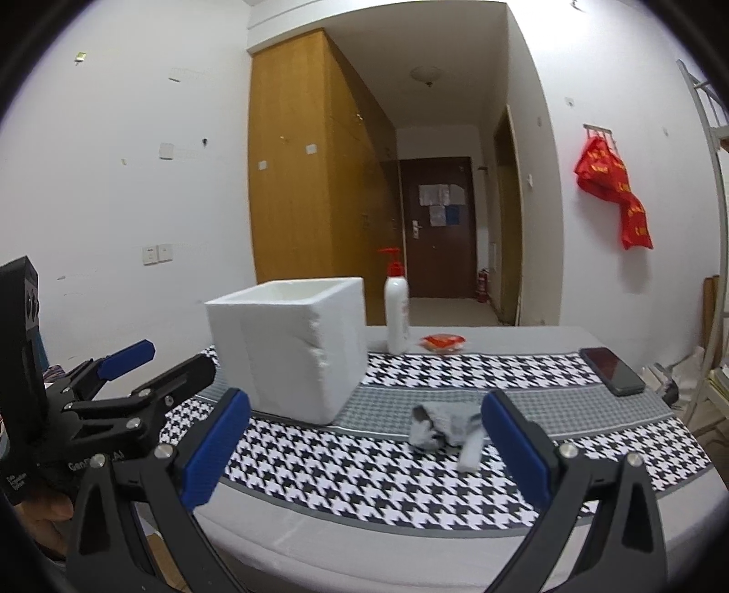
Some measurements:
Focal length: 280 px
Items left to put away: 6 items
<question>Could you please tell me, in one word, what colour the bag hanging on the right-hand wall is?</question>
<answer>Red</answer>
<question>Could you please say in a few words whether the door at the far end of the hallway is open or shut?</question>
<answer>It is shut.</answer>
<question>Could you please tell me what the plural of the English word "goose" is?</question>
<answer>The plural is "geese".</answer>
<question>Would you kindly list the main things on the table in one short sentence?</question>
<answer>On the table there are a foam box, a pump bottle, a small packet, a crumpled grey cloth item and a phone.</answer>
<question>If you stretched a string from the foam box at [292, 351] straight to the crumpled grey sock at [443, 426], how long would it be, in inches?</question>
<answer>7.3 in</answer>
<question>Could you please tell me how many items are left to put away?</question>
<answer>6 items</answer>
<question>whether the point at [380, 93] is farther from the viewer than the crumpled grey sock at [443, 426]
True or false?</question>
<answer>true</answer>
